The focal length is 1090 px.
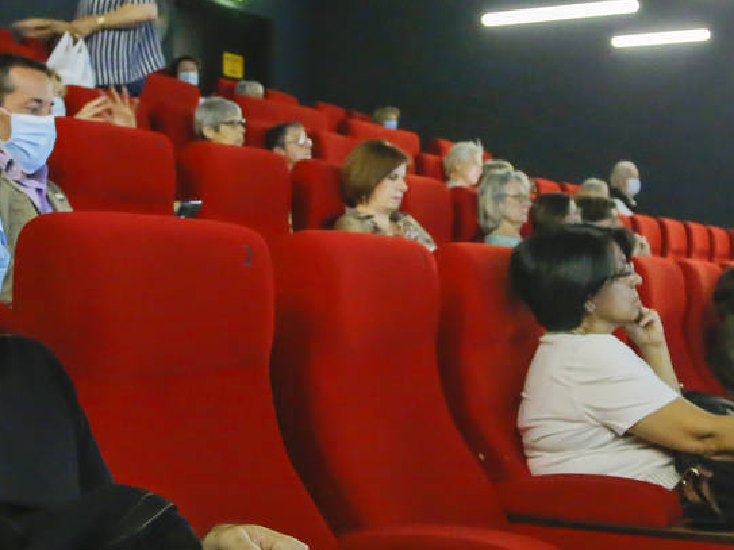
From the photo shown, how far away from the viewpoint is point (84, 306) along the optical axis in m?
1.33

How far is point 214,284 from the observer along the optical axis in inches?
60.2

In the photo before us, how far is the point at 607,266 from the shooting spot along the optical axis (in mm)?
2254

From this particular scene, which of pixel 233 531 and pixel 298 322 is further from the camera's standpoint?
pixel 298 322

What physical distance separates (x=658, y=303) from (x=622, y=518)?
1473 mm

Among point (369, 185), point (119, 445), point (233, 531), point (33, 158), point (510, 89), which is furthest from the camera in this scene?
point (510, 89)

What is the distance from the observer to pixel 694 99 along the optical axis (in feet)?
29.7

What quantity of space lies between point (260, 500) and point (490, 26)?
8.65m

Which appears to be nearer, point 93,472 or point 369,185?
point 93,472

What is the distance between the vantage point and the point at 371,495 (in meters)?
1.75

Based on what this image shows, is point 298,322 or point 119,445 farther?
point 298,322

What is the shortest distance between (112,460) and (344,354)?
21.2 inches

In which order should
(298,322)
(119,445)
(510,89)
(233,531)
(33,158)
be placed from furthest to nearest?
(510,89) > (33,158) > (298,322) > (119,445) > (233,531)

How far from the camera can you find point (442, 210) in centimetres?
434

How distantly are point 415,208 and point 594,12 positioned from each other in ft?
19.3

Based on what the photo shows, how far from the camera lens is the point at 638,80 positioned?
9219 mm

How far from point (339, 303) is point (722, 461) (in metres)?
0.95

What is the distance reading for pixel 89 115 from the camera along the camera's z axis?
3.42 metres

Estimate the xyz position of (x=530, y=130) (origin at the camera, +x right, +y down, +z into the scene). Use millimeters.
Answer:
(1374, -1229, 9549)

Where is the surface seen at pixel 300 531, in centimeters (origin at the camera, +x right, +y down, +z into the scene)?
(-10, 37, 155)

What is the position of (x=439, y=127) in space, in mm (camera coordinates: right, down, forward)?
(633, -1308, 9879)

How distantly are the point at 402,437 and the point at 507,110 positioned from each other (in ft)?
26.3

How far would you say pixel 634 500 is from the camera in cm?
199
